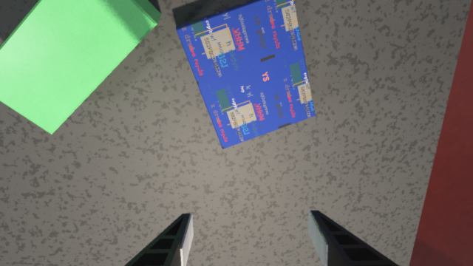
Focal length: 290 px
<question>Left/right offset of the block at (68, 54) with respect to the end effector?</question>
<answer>12 cm left</answer>
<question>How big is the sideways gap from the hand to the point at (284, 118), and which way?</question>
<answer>4 cm right</answer>
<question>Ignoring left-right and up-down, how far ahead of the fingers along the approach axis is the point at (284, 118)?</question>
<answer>16 cm</answer>
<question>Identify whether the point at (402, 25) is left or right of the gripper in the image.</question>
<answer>right</answer>
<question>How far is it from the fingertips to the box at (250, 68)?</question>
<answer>16 cm</answer>
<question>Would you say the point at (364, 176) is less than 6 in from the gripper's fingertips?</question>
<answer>no</answer>
